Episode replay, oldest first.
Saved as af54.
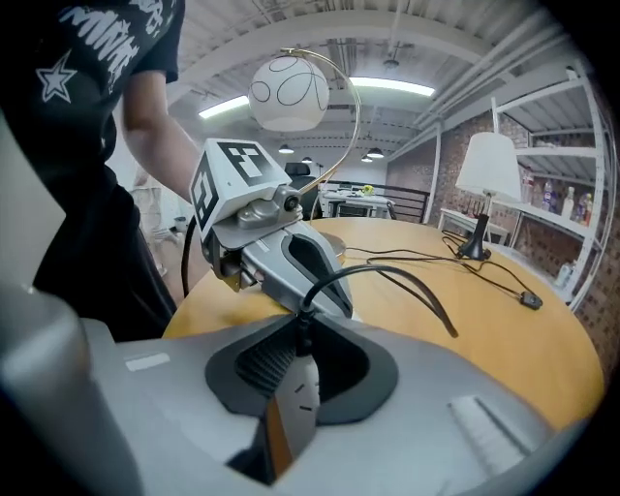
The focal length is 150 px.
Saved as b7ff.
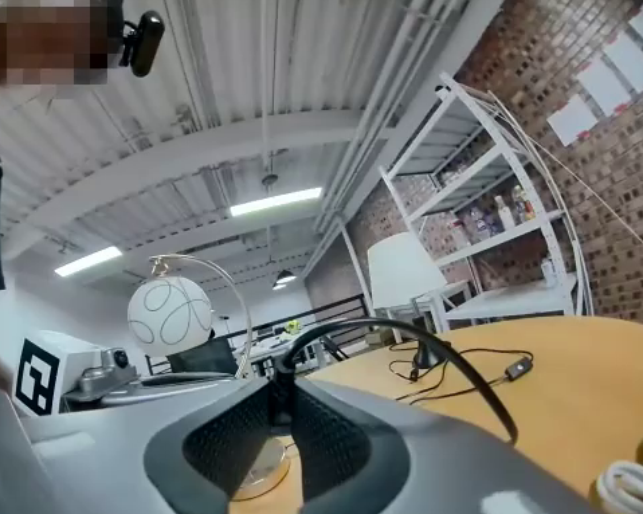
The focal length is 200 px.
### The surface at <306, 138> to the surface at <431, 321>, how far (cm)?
235

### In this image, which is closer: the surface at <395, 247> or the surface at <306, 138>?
surface at <395, 247>

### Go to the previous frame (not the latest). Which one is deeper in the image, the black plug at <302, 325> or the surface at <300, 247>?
surface at <300, 247>

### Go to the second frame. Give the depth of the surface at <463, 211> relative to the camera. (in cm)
165

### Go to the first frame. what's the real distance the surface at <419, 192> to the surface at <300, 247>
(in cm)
354

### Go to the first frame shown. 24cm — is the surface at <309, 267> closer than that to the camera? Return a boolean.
True

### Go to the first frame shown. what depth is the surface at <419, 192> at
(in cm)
255

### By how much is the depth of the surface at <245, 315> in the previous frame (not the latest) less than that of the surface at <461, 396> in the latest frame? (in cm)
13

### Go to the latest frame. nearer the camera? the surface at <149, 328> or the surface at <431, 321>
surface at <149, 328>

